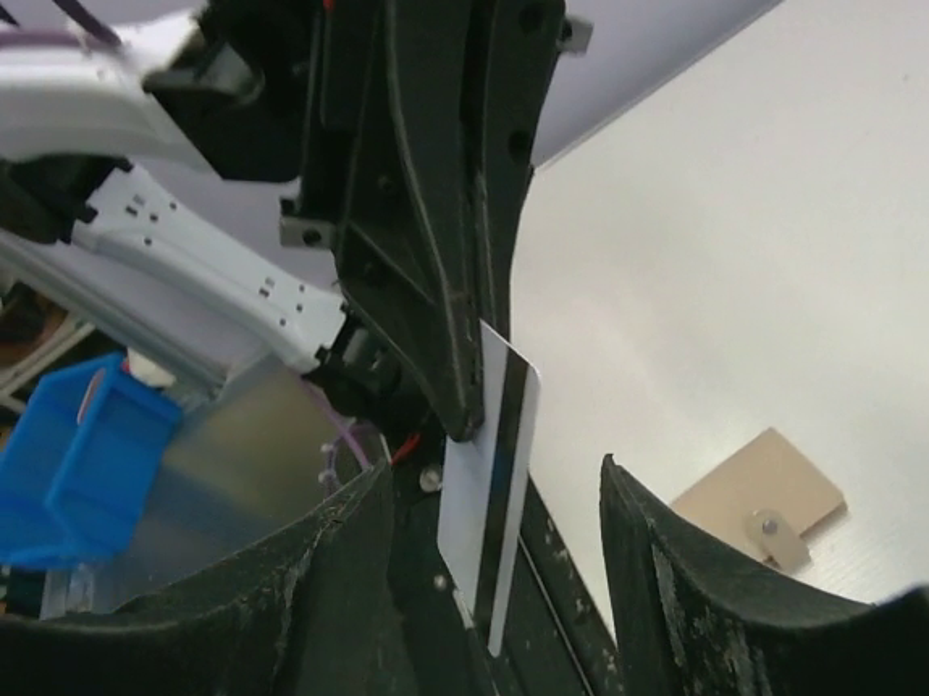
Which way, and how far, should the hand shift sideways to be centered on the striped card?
2 mm left, more or less.
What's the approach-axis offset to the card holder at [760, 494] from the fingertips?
Around 148 mm forward.
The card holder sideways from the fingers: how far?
It's 175 mm right.
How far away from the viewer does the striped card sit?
It's about 169 mm away.
